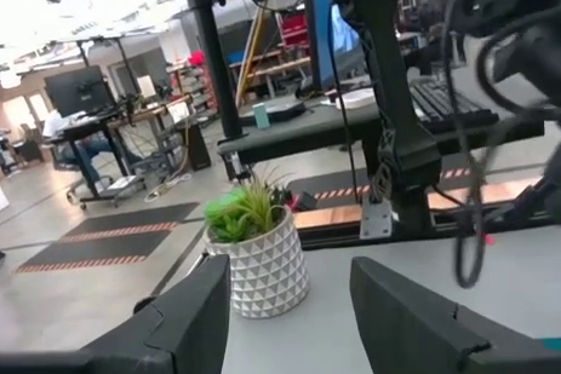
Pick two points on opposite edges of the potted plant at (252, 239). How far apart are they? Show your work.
True size: about 18.0 cm
Edges: (240, 188), (271, 316)
Size in the image = sqrt((271 - 240)^2 + (316 - 188)^2) = 132 px
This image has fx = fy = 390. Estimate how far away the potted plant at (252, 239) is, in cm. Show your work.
Distance = focal length * true size / size in the image = 390 * 18.0 / 132 = 53.2 cm
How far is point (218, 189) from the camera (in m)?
3.543
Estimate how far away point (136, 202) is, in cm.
388.4
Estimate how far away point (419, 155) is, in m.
0.554
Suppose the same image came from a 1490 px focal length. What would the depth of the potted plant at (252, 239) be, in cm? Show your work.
Distance = focal length * true size / size in the image = 1490 * 18.0 / 132 = 203.2 cm
